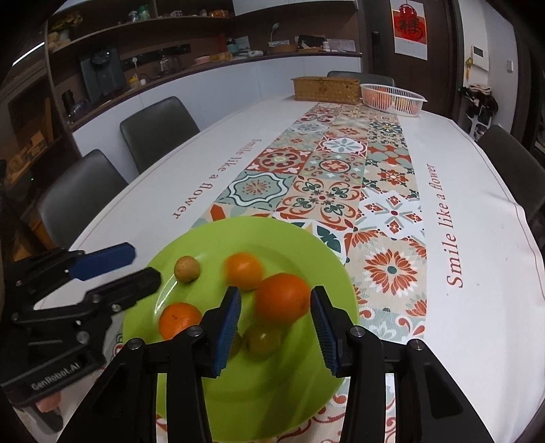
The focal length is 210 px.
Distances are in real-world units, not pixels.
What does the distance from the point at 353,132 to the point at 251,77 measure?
1469 millimetres

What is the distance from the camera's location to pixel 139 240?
269mm

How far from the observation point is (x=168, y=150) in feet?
2.77

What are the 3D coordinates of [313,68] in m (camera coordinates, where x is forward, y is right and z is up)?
(1.272, 0.304, 1.324)

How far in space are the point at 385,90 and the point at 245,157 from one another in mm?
736

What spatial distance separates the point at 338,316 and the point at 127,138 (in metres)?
1.01

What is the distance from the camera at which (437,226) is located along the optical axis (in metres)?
0.21

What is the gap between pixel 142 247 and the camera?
0.26 m

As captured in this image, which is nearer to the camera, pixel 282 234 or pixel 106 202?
pixel 282 234

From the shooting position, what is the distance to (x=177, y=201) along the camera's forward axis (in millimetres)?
321

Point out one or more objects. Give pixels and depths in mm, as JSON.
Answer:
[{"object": "green plate", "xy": [273, 392], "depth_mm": 121}, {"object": "motion-blurred orange", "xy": [282, 302], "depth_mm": 143}, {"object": "small tan fruit", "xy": [186, 268], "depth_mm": 192}, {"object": "small green fruit", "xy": [262, 339], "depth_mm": 134}]

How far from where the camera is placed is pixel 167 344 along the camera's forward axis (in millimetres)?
72

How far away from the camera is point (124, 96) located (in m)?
0.63

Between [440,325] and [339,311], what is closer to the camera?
[339,311]

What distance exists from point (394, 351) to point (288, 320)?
88mm

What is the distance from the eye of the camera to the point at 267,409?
109 mm

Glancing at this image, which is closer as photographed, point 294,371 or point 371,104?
point 294,371

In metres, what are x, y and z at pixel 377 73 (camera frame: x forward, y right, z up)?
(1.375, 0.968, 1.527)
